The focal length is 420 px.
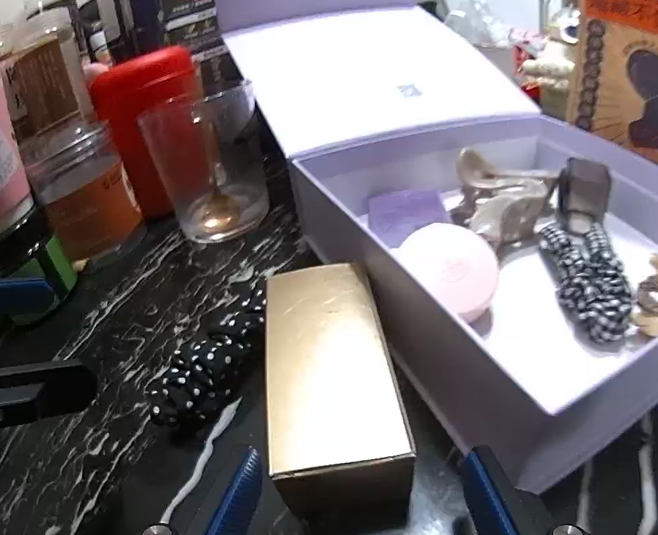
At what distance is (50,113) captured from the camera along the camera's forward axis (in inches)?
10.63

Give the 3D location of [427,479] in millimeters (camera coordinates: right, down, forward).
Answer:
(36, 77, 135)

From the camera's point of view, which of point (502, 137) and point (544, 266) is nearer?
point (544, 266)

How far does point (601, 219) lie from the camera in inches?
9.16

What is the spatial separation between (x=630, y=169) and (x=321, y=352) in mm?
260

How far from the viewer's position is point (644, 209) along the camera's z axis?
0.234m

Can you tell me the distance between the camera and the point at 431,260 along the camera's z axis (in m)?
0.191

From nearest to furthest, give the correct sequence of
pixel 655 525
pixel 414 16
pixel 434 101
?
pixel 655 525 < pixel 434 101 < pixel 414 16

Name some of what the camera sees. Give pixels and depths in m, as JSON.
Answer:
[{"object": "gold box", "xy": [334, 381], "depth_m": 0.133}, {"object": "lavender storage box", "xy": [605, 414], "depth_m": 0.107}]

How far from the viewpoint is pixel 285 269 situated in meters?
0.264

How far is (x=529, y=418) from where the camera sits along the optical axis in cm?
9.5

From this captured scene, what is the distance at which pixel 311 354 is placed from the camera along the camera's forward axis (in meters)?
0.145

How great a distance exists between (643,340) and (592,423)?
0.095 meters

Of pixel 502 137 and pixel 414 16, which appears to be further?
pixel 414 16

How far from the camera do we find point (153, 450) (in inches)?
6.45

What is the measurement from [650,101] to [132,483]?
398 mm

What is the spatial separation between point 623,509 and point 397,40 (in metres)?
0.397

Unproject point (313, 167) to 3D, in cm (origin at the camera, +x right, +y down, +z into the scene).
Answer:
(-1.1, -6.6, 26.7)
